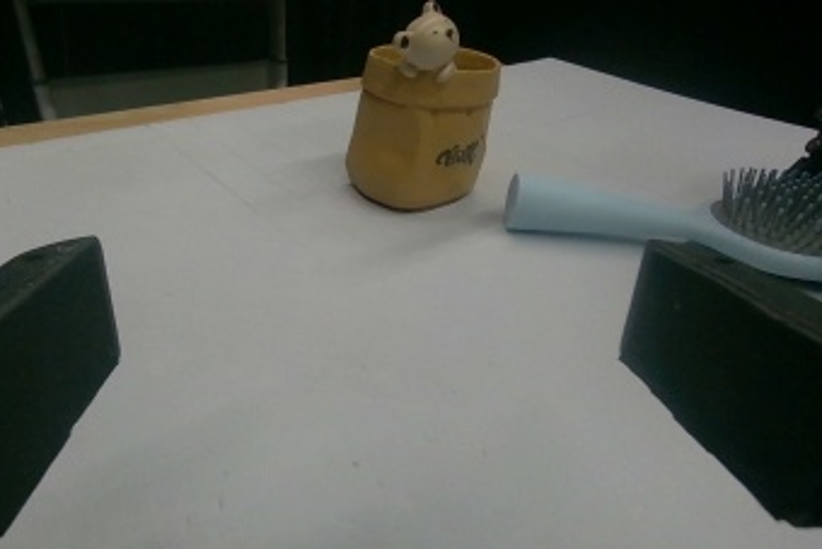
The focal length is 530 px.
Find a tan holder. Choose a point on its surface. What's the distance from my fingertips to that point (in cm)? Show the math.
Where the fingertips would meet: at (367, 268), depth ≈ 10.8 cm
Tan holder: at (417, 151), depth ≈ 28.2 cm
Ahead = object depth - fingertip depth = 28.2 - 10.8 = 17.4 cm
Right of the fingertips ≈ 3.4 cm
Down from the fingertips ≈ -7.1 cm
Total distance = sqrt(ahead^2 + right^2 + down^2) = sqrt(17.4^2 + 3.4^2 + (-7.1)^2) = 19.1 cm
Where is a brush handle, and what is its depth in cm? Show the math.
Location: (552, 206)
Edge pixels: (506, 202), (689, 214)
Size in the image = sqrt((689 - 506)^2 + (214 - 202)^2) = 183 px
True size ≈ 10.1 cm
Depth = focal length * true size / size in the image = 530 * 10.1 / 183 = 29.3 cm
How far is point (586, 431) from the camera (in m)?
0.182
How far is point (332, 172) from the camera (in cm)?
34.5
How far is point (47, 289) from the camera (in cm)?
7.1
